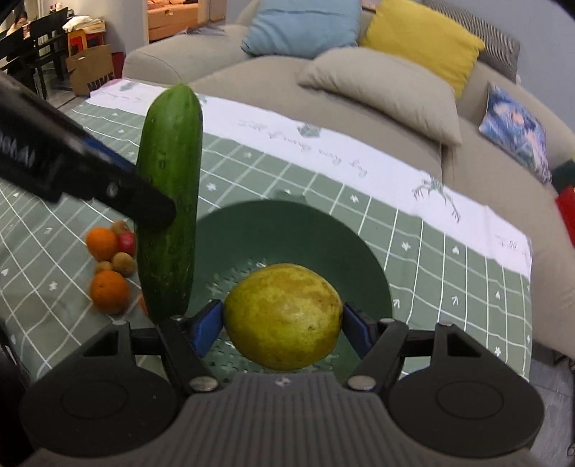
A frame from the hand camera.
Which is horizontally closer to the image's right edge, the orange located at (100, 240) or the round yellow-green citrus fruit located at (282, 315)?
The round yellow-green citrus fruit

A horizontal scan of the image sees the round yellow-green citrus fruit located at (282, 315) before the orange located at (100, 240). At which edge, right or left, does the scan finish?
Left

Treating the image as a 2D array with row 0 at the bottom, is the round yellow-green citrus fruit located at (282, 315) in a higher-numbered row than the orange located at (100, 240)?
No

